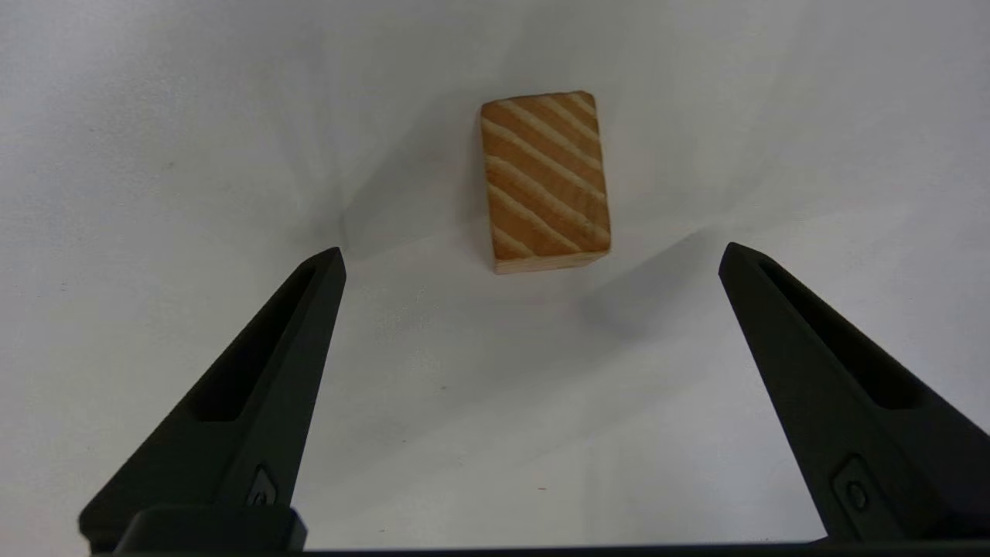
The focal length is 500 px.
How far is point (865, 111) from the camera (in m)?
0.11
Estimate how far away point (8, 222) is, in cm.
11.5
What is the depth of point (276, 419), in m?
0.08
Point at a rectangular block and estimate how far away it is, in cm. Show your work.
Location: (544, 182)
Endpoints: (487, 188), (604, 176)
Size in the image = √((604 - 487)² + (188 - 176)²) = 118 px
True size ≈ 2.4 cm
Distance from the camera = focal length · true size / size in the image = 500 · 2.4 / 118 = 10.2 cm
